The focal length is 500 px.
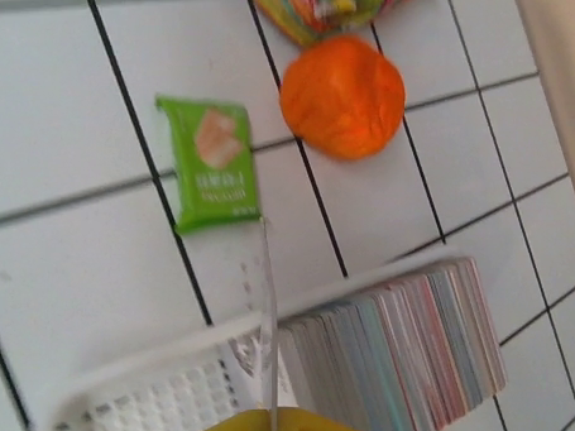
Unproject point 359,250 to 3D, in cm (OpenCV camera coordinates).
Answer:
(4.8, 2.4, 33.6)

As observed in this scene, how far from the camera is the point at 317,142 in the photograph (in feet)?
1.028

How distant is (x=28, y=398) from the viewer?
21.4 cm

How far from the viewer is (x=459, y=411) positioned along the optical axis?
0.279 m

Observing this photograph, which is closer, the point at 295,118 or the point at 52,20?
the point at 52,20

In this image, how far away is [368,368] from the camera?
0.819ft

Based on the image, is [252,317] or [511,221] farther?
[511,221]

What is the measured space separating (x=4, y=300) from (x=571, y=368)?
0.459 metres

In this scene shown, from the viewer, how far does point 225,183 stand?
10.77 inches

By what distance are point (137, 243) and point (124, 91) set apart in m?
0.081

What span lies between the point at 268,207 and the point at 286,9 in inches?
4.56

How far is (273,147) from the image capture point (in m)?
0.313

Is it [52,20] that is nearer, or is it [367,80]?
[52,20]

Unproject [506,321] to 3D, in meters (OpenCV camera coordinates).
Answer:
(0.177, 0.087, 0.408)

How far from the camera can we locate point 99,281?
24.1cm

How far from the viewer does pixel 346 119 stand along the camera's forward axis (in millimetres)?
291

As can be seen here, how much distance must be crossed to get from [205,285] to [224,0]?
17.3 cm
